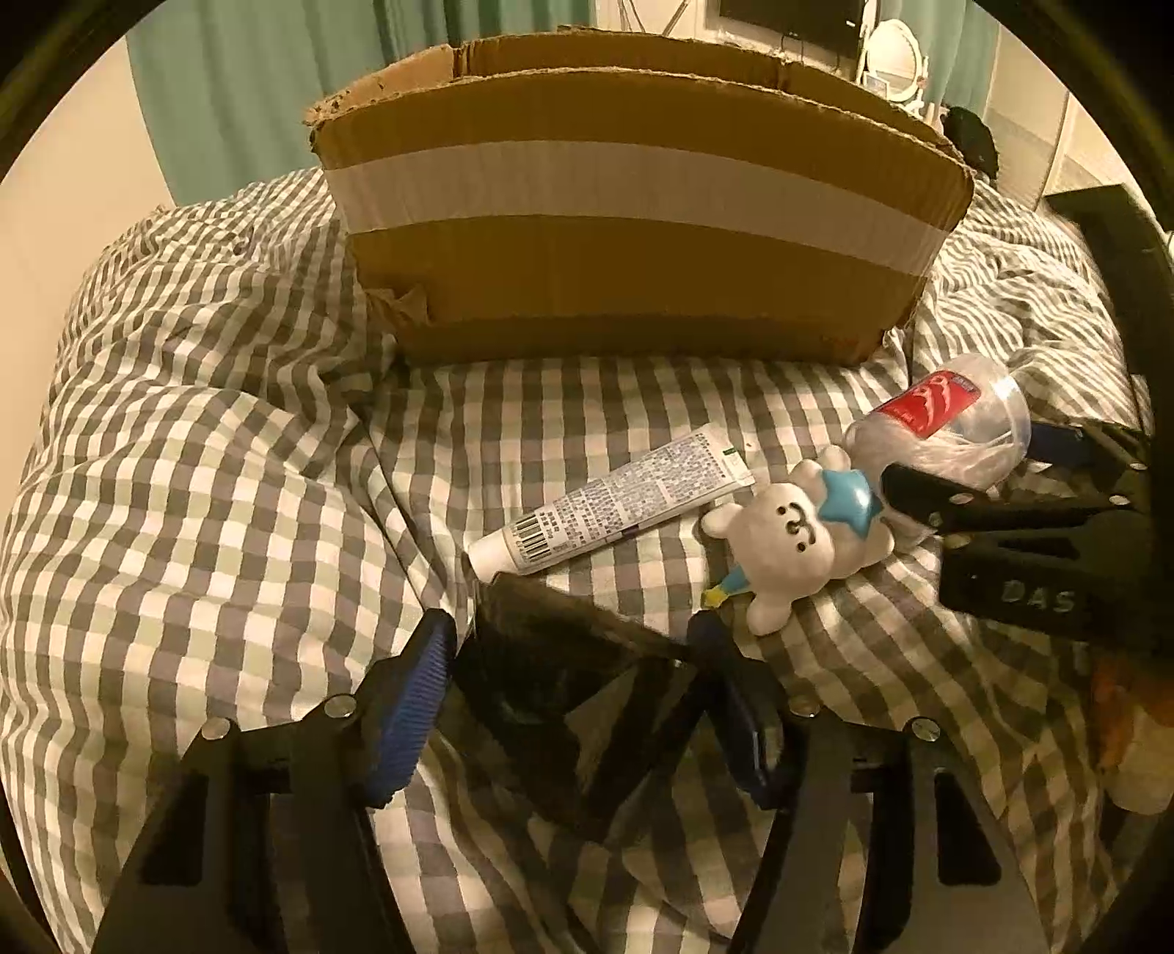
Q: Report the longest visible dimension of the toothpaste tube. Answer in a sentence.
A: At full length, the toothpaste tube measures close to 11.6 cm.
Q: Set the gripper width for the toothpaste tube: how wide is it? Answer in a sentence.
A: To grasp the toothpaste tube, the gripper must open about 2.5 cm.
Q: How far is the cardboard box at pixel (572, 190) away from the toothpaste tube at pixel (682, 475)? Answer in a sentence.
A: The straight-line distance between the cardboard box at pixel (572, 190) and the toothpaste tube at pixel (682, 475) is 11.5 cm.
